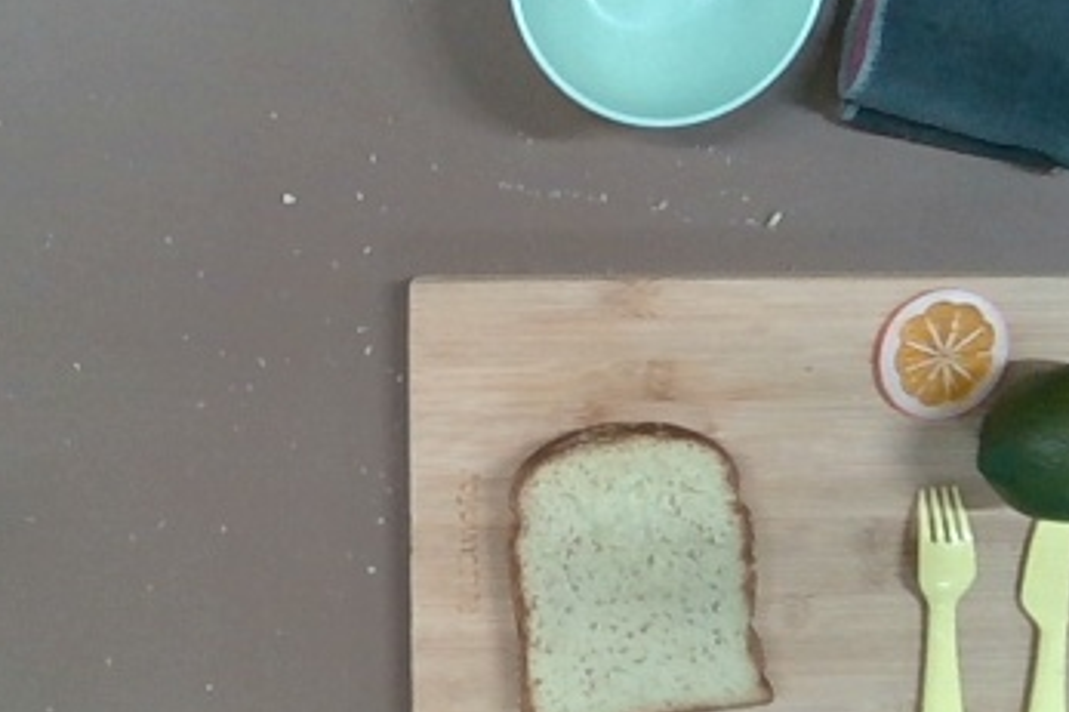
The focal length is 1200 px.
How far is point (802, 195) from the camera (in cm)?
51.7
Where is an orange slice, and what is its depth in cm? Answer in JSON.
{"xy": [944, 343], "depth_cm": 51.7}
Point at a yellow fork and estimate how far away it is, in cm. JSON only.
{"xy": [944, 568], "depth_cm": 53.8}
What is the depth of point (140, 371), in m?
0.54
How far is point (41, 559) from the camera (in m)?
0.56
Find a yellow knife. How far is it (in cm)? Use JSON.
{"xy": [1055, 537], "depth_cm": 54.2}
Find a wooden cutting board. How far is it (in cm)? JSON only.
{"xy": [759, 365], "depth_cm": 52.4}
